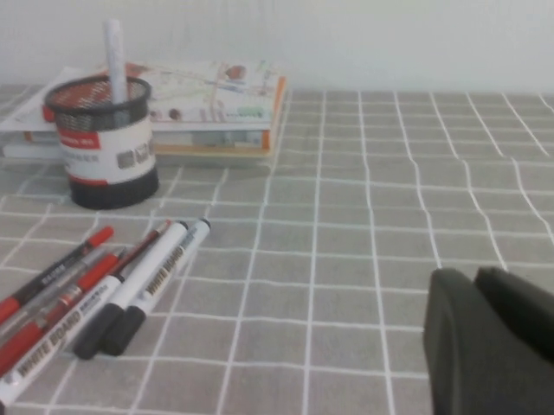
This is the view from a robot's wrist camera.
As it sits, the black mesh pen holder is 9.7 centimeters tall.
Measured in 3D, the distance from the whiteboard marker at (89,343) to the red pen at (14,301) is 8.1 centimeters.
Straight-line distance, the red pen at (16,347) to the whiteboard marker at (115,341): 6.4 centimeters.
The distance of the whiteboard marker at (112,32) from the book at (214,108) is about 12.6 centimeters.
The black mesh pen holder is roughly 7.9 centimeters across.
